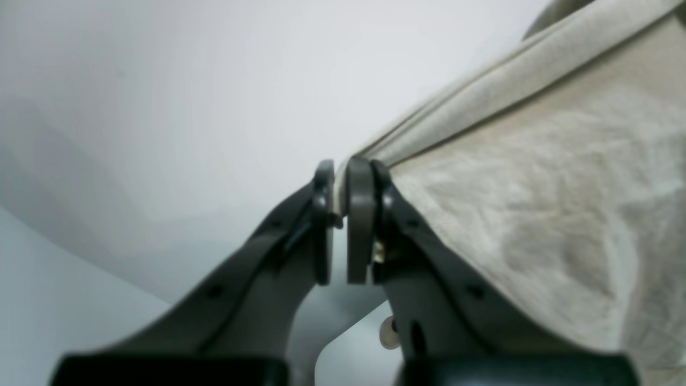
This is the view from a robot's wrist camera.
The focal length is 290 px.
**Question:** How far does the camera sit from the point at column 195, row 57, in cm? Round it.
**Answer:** Roughly 49 cm.

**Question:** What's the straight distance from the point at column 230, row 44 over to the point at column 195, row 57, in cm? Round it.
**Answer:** Roughly 6 cm.

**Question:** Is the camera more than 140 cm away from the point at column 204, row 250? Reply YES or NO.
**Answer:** NO.

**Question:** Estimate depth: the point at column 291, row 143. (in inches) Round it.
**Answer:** Roughly 22 in.

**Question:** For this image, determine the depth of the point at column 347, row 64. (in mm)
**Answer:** Roughly 506 mm.

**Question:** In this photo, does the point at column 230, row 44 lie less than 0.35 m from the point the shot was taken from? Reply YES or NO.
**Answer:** NO.

